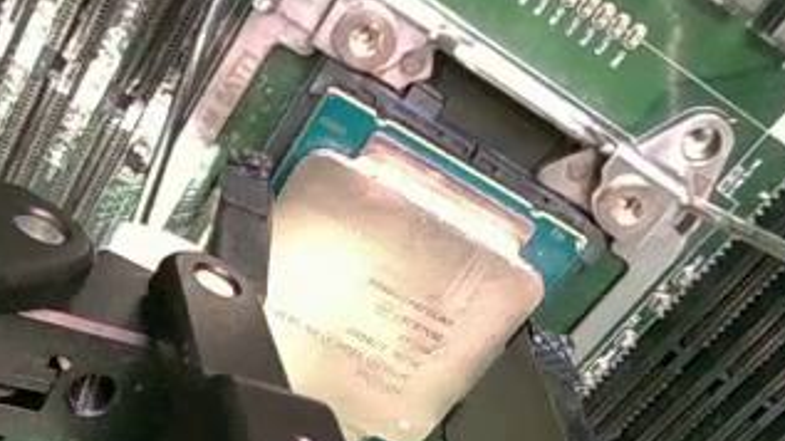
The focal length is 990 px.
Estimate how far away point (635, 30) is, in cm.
13.5
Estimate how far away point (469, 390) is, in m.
0.157
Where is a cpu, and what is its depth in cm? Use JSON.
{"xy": [419, 263], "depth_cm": 14.5}
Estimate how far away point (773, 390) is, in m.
0.166
